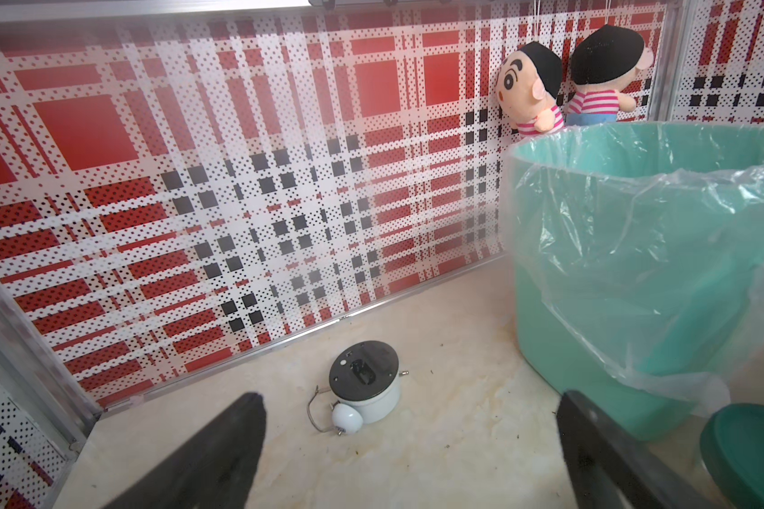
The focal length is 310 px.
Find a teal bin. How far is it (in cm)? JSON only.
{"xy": [664, 223], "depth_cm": 19.9}
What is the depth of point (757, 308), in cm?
23.3
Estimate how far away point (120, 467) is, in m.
0.361
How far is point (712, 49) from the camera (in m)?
0.633
